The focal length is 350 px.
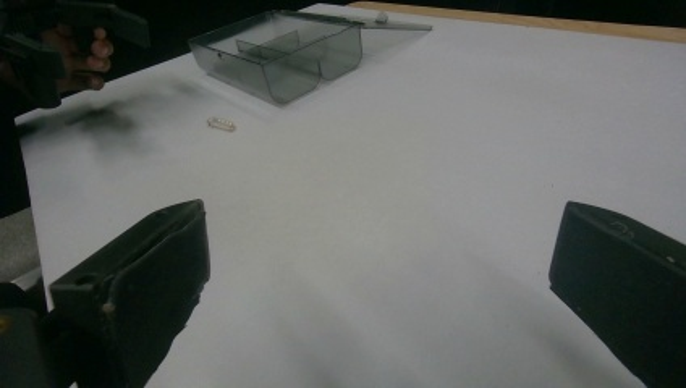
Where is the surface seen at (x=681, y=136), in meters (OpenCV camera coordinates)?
(0.213, -0.036, 0.220)

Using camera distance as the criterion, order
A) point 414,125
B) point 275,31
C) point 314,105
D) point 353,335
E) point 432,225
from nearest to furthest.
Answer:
point 353,335 < point 432,225 < point 414,125 < point 314,105 < point 275,31

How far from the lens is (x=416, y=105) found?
0.30m

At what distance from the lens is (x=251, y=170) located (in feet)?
0.87

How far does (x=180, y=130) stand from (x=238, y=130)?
0.06 meters

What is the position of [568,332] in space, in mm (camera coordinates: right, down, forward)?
(93, 57, 143)

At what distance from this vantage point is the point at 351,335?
6.16 inches

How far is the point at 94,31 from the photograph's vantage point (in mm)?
340

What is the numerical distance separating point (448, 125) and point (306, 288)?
0.553 ft

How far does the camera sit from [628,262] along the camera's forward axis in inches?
2.63

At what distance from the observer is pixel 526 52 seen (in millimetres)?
343

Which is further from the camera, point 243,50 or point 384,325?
point 243,50

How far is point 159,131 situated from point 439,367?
32.1 centimetres

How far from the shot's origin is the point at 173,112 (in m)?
0.37

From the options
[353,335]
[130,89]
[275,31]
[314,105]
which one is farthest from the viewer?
[275,31]

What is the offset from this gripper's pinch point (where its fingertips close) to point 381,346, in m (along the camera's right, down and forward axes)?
(0.008, 0.059, 0.038)

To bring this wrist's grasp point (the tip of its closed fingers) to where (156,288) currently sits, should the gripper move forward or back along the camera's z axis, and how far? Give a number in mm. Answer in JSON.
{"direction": "back", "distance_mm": 47}

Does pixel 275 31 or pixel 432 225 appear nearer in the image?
pixel 432 225

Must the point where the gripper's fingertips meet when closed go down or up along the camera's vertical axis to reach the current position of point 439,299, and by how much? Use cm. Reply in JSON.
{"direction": "down", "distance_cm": 4.3}

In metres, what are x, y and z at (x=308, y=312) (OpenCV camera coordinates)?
(-0.016, 0.057, 0.168)

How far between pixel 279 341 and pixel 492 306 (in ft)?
0.32

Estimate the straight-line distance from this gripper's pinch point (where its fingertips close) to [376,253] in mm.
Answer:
81

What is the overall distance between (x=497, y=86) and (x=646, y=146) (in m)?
0.12

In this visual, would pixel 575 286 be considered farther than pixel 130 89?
No

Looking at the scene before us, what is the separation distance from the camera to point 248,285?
0.19 meters

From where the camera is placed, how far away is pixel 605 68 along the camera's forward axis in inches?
11.68

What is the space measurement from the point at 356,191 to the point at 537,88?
0.19 m
